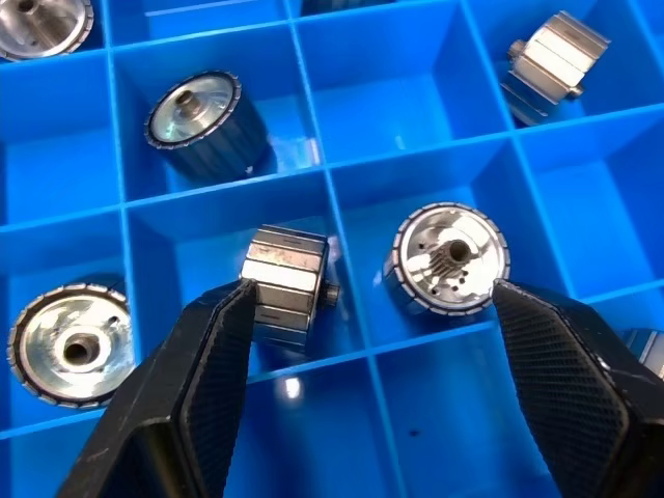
Prompt: Estimate the depth separation of the spot at (15,292) relative to the spot at (514,331).
(a) 29 mm
(b) 21 mm
(c) 41 mm
Response: c

Prompt: Estimate the depth separation of the spot at (123,109) relative to the spot at (153,396).
(a) 59 mm
(b) 84 mm
Response: a

Prompt: Estimate the depth separation of the spot at (535,147) relative to the spot at (80,382).
(a) 21 mm
(b) 10 mm
Response: a

Prompt: Is it more than 60 mm from the camera to the spot at (314,448)?
(a) Yes
(b) No
Response: a

